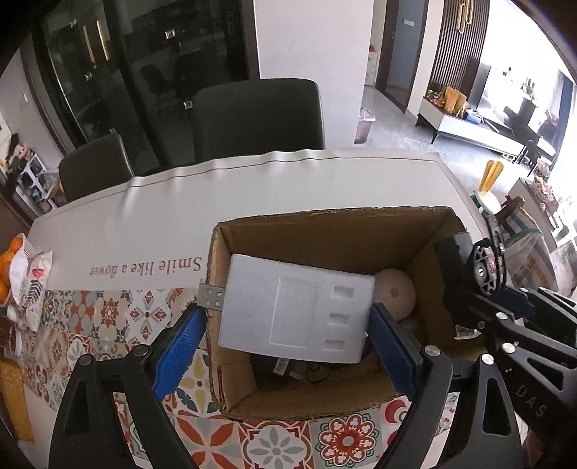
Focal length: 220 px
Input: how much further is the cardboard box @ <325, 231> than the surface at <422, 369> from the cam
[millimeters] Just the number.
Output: 133
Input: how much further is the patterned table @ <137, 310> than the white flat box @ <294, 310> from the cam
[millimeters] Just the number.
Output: 183
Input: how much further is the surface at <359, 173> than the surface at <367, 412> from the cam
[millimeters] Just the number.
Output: 213
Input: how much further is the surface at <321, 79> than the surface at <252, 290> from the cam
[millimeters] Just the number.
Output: 856
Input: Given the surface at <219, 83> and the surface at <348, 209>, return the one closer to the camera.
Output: surface at <348, 209>
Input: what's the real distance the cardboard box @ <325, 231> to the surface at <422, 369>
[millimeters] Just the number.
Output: 146
